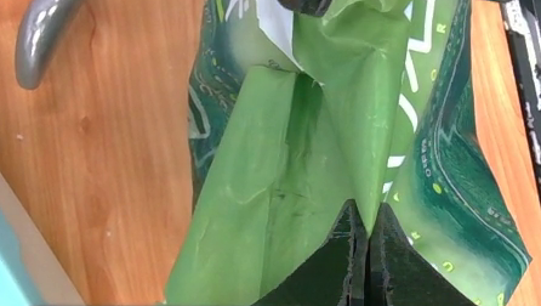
I'd like the distance from the camera to the spot at pixel 237,131.
Options: 61 millimeters | 98 millimeters | 252 millimeters | 157 millimeters
Answer: 157 millimeters
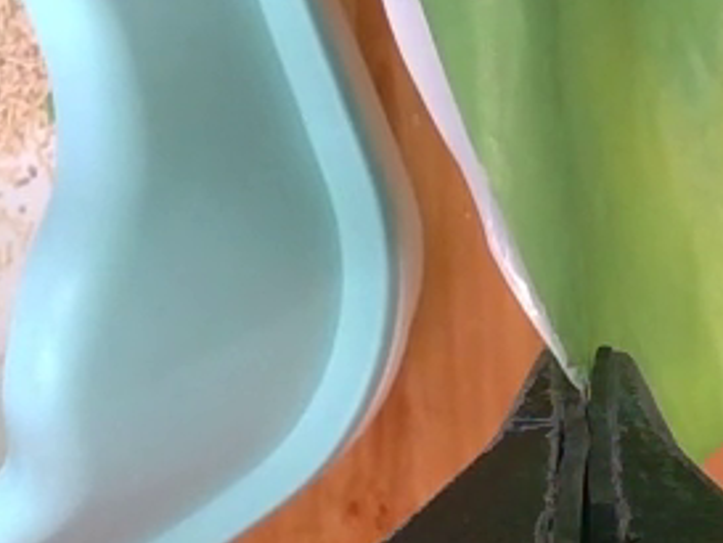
I'd like the distance from the camera to the spot at pixel 679,398.
Options: 178 millimeters | 276 millimeters
Answer: 178 millimeters
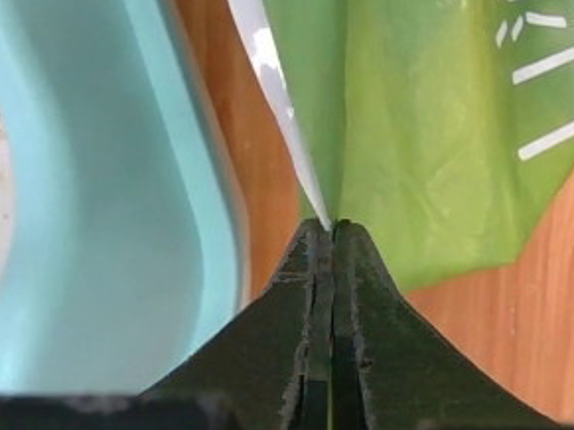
I'd like the distance from the camera to the spot at pixel 438,97.
Options: 38 millimeters | 395 millimeters | 181 millimeters | 83 millimeters
Answer: 181 millimeters
